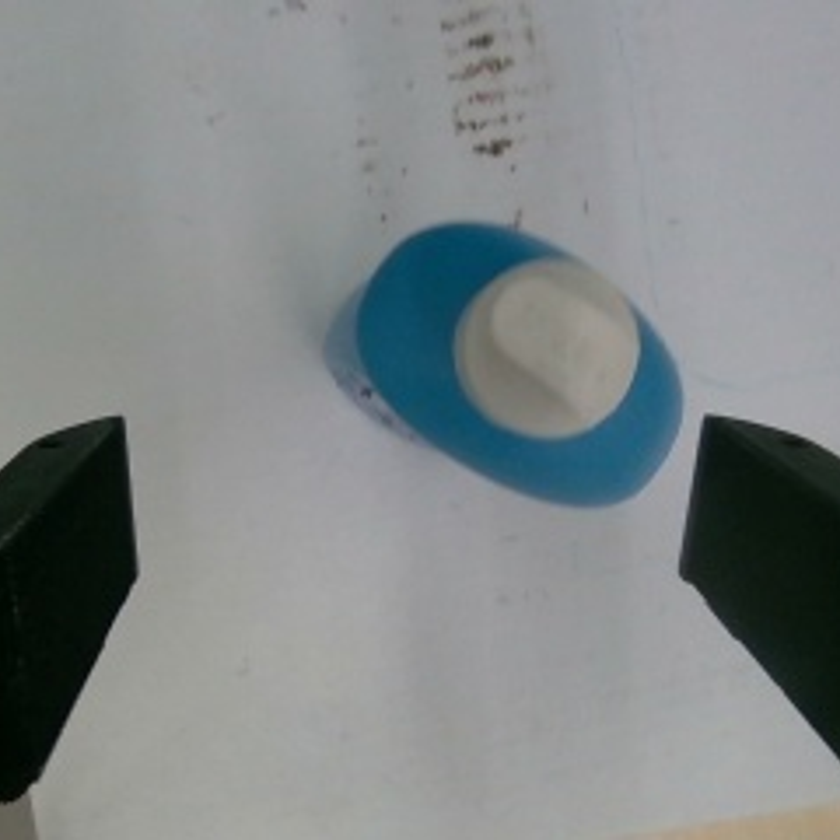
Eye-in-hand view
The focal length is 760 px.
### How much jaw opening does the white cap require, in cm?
3

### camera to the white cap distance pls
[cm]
14

